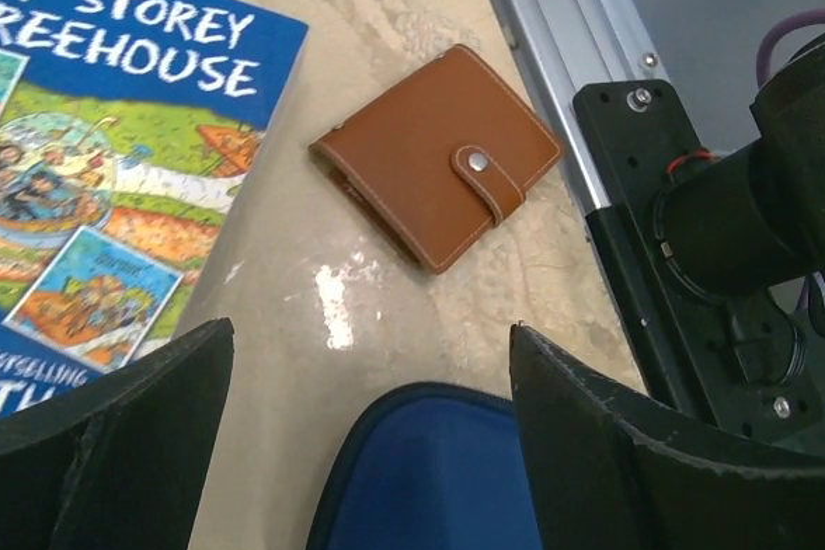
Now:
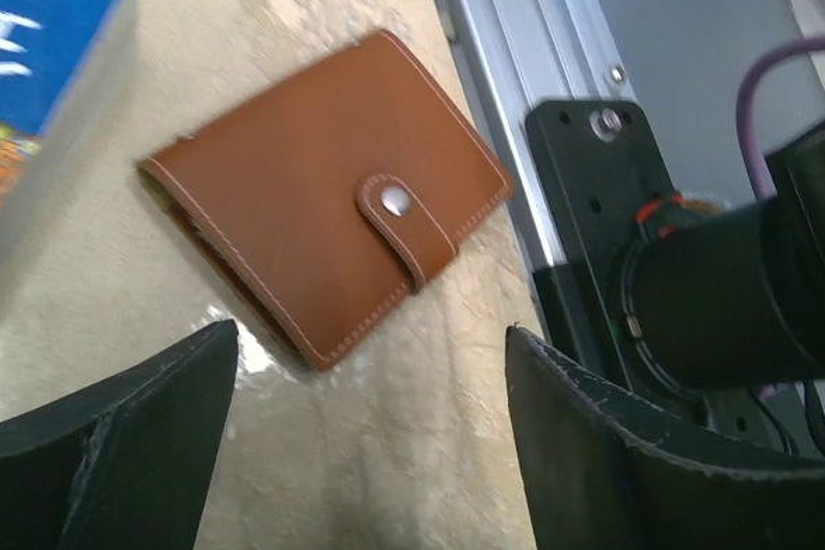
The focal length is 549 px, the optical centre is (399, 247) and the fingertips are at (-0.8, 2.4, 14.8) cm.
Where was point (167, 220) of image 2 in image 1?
[327, 182]
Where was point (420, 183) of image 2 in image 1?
[494, 150]
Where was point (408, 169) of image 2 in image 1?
[486, 141]
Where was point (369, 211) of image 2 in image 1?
[460, 169]
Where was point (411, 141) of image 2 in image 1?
[486, 121]
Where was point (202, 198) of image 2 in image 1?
[354, 165]
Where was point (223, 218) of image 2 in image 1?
[368, 177]
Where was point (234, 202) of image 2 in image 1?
[372, 166]
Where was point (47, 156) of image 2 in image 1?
[266, 142]
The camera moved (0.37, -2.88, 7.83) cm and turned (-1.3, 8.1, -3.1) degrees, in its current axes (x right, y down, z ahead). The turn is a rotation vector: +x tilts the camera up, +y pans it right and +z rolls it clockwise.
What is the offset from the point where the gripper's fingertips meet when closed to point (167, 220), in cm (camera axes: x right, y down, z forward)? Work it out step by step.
Match in image 1: (327, 182)
Lens distortion: small
Corrected for the turn = (327, 182) rotated by (1.3, -8.1, 3.1) degrees = (250, 161)
Disparity in x = 250 - 167 = 83 px
Pixels from centre = 250 - 399 = -149 px
Depth = (focal length × move right - pixels from centre × move ahead) / disparity = (549 × 0.37 - (-149) × 7.83) / 83 = (203.13 - (-1166.67)) / 83 = 1369.8 / 83 = 16.5 cm
Right of the camera = (x - centre x) × depth / focal length = (167 - 399) × 16.5 / 549 = -7.0 cm
Down from the camera = (y - centre y) × depth / focal length = (220 - 247) × 16.5 / 549 = -0.8 cm
Offset = (right, down, depth) - fingertips = (-7.0, -0.8, 16.5) - (-0.8, 2.4, 14.8) = (-6.2, -3.2, 1.7) cm
Between the fingers? no
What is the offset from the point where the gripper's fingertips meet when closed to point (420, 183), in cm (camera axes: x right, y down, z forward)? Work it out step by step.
Match in image 1: (494, 150)
Lens distortion: small
Corrected for the turn = (494, 150) rotated by (1.3, -8.1, 3.1) degrees = (421, 142)
Disparity in y = 142 - 183 = -41 px
Pixels from centre = 142 - 247 = -105 px
Depth = (focal length × move down - pixels from centre × move ahead) / disparity = (549 × (-2.88) - (-105) × 7.83) / (-41) = (-1581.12 - (-822.15)) / (-41) = -758.97 / (-41) = 18.5 cm
Right of the camera = (x - centre x) × depth / focal length = (420 - 399) × 18.5 / 549 = 0.7 cm
Down from the camera = (y - centre y) × depth / focal length = (183 - 247) × 18.5 / 549 = -2.2 cm
Offset = (right, down, depth) - fingertips = (0.7, -2.2, 18.5) - (-0.8, 2.4, 14.8) = (1.5, -4.6, 3.7) cm
Between the fingers? no
